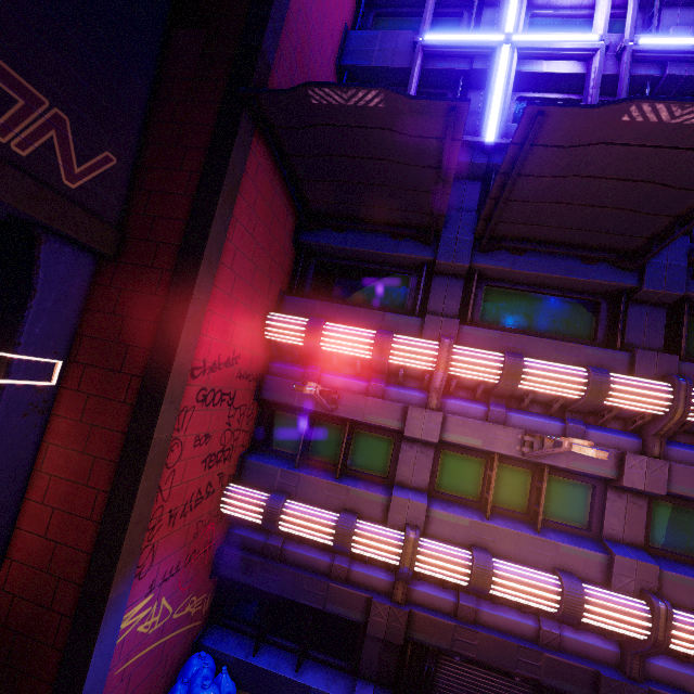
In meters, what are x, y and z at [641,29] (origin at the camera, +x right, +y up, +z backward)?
(8.67, 9.34, -10.22)

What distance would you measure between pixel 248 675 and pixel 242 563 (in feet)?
8.37

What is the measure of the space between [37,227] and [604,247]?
38.6 ft

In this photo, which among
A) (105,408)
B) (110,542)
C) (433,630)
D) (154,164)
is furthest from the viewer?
(433,630)

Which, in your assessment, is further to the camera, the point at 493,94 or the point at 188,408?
the point at 493,94

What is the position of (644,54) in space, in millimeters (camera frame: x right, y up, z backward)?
(7828, 7685, -9125)

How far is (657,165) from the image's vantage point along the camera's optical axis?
6020mm

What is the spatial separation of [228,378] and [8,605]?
204 inches

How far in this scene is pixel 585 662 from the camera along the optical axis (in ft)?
25.3

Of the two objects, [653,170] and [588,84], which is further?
[588,84]

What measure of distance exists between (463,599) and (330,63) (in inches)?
599

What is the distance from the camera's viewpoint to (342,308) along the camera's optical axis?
976 cm

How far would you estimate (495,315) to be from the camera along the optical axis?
9.76 metres

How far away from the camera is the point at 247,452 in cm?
980

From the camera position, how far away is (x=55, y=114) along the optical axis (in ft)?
17.5

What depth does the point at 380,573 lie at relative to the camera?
29.0 ft

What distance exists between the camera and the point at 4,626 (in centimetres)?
581

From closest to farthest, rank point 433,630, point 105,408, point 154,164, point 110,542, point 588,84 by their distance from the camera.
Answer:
point 110,542 → point 105,408 → point 154,164 → point 433,630 → point 588,84

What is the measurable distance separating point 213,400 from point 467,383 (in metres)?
6.23

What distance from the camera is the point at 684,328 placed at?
844 centimetres

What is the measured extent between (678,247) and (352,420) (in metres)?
9.13

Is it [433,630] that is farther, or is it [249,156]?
[433,630]

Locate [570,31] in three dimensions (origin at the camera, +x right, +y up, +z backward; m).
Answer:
(6.94, 9.76, -10.75)
